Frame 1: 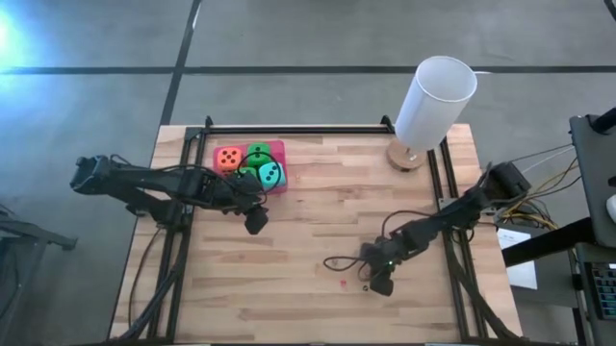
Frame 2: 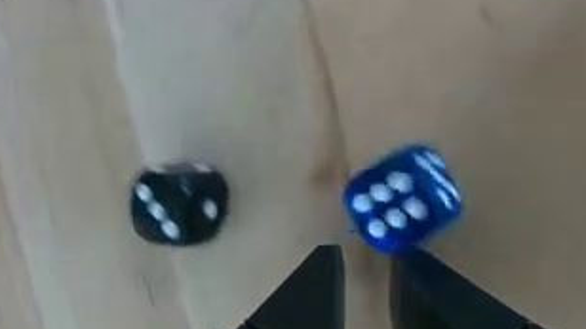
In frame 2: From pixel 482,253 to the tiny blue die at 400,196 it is 0.018 metres.
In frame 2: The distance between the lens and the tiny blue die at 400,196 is 0.098 metres.
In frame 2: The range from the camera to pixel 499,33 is 0.097 metres.
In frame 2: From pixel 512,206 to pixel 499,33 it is 0.028 metres.
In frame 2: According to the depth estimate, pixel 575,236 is 0.095 metres from the camera.
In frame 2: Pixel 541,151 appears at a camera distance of 0.096 metres.
